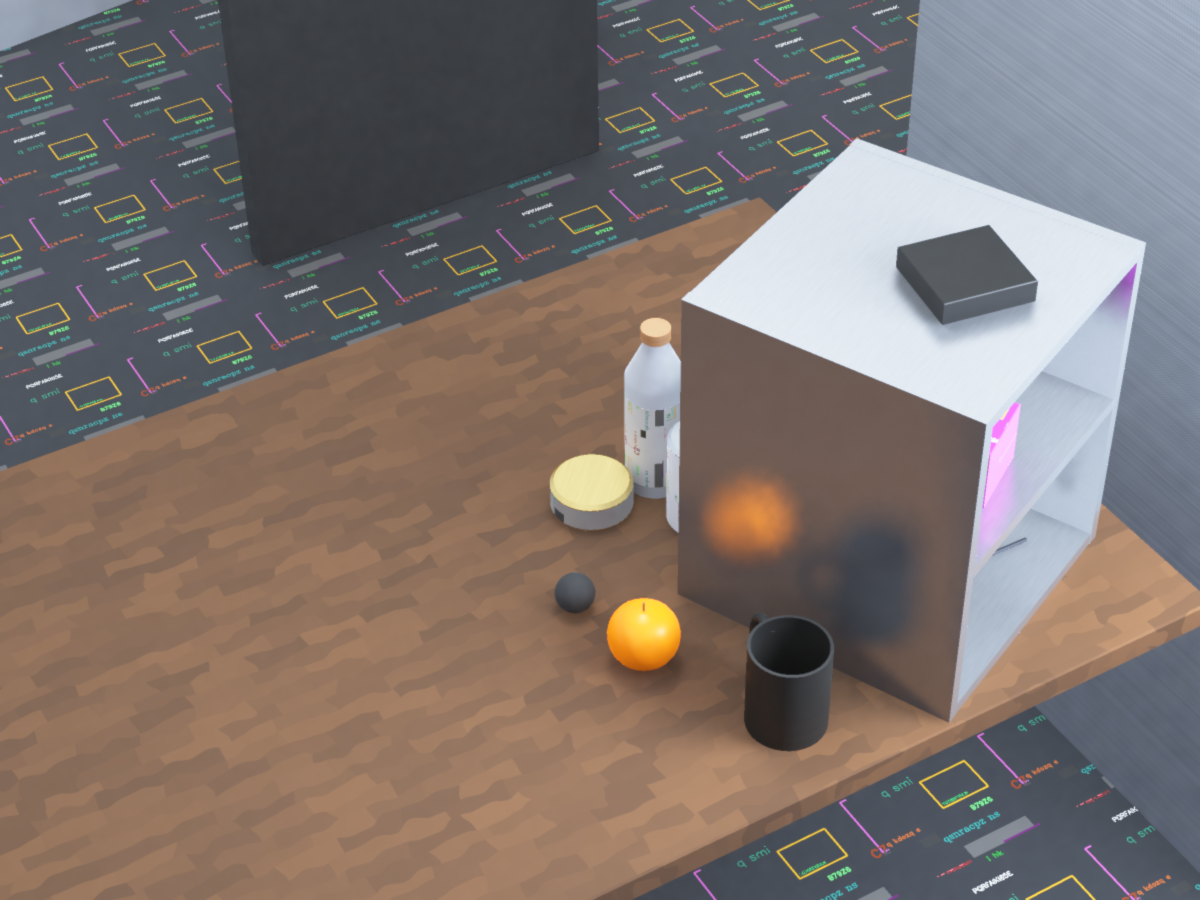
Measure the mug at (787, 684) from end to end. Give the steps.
Actual span ≈ 12.4 cm
Edge pixels: (782, 750), (793, 615)
Span in pixels = √((793 - 782)² + (750 - 615)²) = 135 px
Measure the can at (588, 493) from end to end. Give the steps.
Actual span ≈ 8.3 cm
Edge pixels: (550, 493), (632, 493)
Span in pixels = 632 - 550 = 82 px
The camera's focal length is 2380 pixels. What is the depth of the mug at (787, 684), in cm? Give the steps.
Distance from the camera = focal length · actual span / span in pixels = 2380 · 12.4 / 135 = 218.6 cm
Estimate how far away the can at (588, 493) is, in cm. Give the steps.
Distance from the camera = focal length · actual span / span in pixels = 2380 · 8.3 / 82 = 240.9 cm
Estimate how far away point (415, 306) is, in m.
3.816
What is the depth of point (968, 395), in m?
1.997
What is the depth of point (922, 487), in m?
2.055
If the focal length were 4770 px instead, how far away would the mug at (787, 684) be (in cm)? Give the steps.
Distance from the camera = focal length · actual span / span in pixels = 4770 · 12.4 / 135 = 438.1 cm
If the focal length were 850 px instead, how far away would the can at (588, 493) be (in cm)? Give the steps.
Distance from the camera = focal length · actual span / span in pixels = 850 · 8.3 / 82 = 86.0 cm
